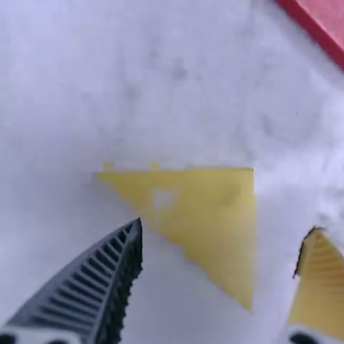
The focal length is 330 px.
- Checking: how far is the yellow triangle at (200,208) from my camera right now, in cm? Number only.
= 14
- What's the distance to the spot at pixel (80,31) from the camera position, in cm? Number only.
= 12
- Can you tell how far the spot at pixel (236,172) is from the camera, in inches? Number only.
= 6
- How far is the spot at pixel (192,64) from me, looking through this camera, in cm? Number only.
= 13
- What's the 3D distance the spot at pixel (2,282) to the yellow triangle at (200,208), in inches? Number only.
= 4
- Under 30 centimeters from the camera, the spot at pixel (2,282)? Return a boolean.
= true
